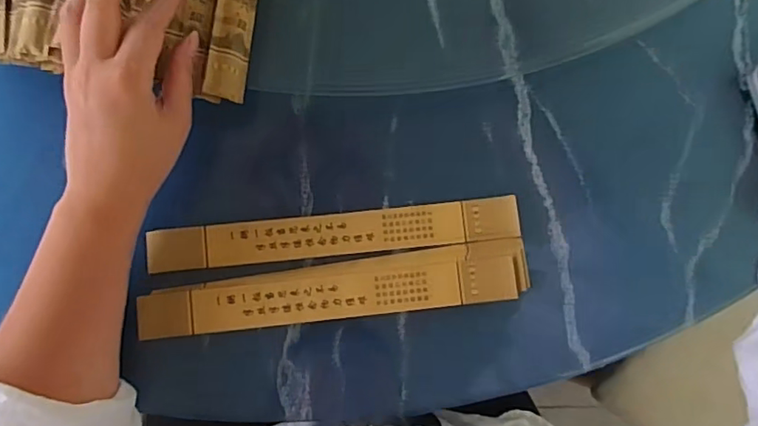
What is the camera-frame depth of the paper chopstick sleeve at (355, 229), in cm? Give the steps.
Opposite edges: (146, 253), (519, 215)
Physical span parallel to the image plane ≈ 27.1 cm
Apparent span = sqrt((519 - 146)^2 + (253 - 215)^2) = 375 px
Focal length ≈ 550 px
Depth = focal length * physical span / apparent span = 550 * 27.1 / 375 = 39.7 cm
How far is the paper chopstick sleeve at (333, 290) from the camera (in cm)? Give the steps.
Opposite edges: (137, 312), (526, 267)
Physical span parallel to the image plane ≈ 27.8 cm
Apparent span = sqrt((526 - 137)^2 + (312 - 267)^2) = 392 px
Depth = focal length * physical span / apparent span = 550 * 27.8 / 392 = 39.0 cm
